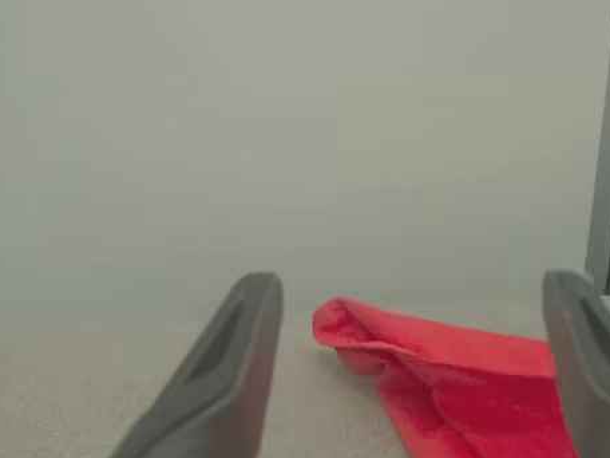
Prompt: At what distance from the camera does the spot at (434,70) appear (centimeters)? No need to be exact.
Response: 61 cm

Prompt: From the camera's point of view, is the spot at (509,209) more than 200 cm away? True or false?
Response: false

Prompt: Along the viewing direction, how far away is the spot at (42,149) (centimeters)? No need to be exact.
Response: 66 cm

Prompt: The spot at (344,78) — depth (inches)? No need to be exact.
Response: 24 in

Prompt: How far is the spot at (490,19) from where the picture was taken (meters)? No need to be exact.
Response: 0.59 m

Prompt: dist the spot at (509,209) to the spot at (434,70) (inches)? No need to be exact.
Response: 7 in

